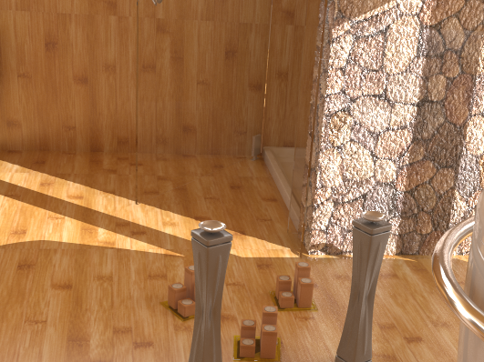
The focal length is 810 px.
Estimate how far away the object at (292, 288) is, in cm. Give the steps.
Edges: (299, 261), (299, 309)
Real span ~ 15.9 cm
Span in pixels = 309 - 261 = 48 px
Depth = focal length * real span / span in pixels = 810 * 15.9 / 48 = 268.3 cm
